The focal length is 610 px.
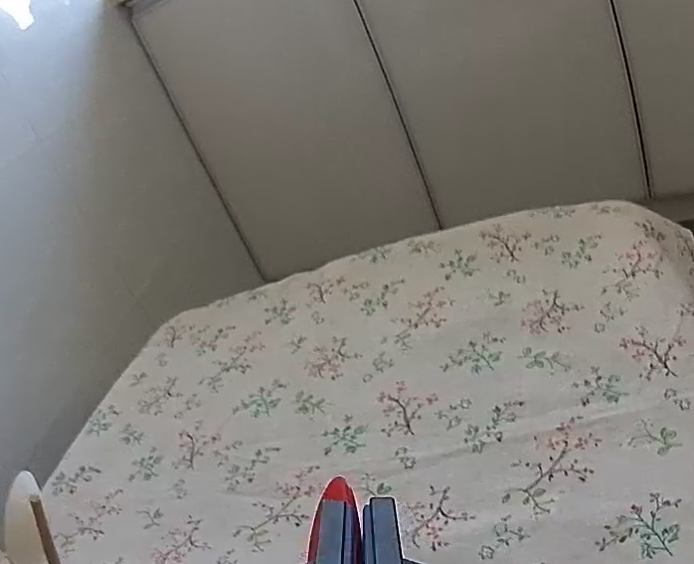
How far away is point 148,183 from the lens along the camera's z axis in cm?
103.1

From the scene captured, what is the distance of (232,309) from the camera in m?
0.718

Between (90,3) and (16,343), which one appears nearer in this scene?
(16,343)

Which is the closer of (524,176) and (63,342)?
(63,342)

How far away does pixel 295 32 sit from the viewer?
3.287 feet

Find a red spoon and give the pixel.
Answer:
[337, 486]

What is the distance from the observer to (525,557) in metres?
0.323

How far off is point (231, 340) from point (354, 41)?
0.598m

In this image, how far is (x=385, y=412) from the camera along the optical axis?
48.3 centimetres

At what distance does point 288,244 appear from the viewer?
4.143ft

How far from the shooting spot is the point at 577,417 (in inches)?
15.73

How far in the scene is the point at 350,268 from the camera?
679 millimetres

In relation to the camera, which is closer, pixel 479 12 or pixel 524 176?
pixel 479 12

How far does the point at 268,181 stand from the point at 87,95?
402 mm

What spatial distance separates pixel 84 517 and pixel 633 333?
511mm

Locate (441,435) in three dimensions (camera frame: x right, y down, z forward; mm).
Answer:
(71, 113, 439)

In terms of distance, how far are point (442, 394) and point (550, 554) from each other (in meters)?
0.178

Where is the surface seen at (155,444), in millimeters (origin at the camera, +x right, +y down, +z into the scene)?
(-189, 155, 563)
